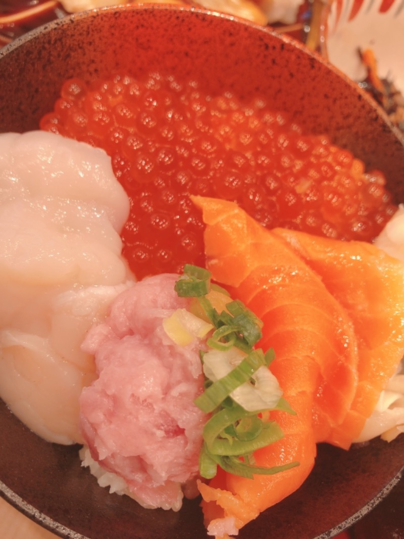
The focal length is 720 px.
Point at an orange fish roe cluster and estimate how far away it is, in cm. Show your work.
Position in the image: (212, 165)
Edges: (43, 122), (393, 211)
Apparent span = sqrt((393 - 43)**2 + (211 - 122)**2) = 361 px
True span ~ 10.8 cm
Depth = focal length * true span / apparent span = 720 * 10.8 / 361 = 21.5 cm
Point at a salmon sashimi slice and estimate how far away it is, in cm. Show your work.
Position in the image: (295, 348)
Edges: (273, 234), (287, 493)
Apparent span = sqrt((287 - 273)**2 + (493 - 234)**2) = 259 px
True span ~ 6.8 cm
Depth = focal length * true span / apparent span = 720 * 6.8 / 259 = 18.9 cm
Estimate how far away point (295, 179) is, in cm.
21.9
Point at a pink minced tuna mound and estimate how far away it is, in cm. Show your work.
Position in the image: (144, 397)
Edges: (138, 282), (152, 506)
Apparent span = sqrt((152 - 138)**2 + (506 - 282)**2) = 224 px
True span ~ 5.4 cm
Depth = focal length * true span / apparent span = 720 * 5.4 / 224 = 17.4 cm
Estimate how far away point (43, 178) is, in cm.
19.2
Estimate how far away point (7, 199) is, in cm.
18.8
